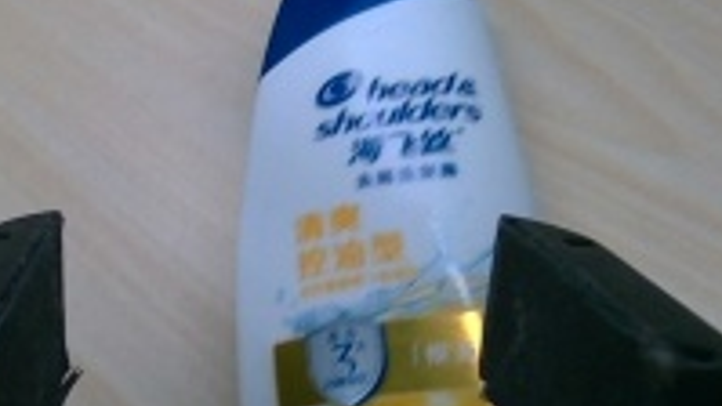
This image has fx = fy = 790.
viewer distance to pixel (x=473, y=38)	178 mm
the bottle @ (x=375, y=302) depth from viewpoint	144 mm
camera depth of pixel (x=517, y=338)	97 mm
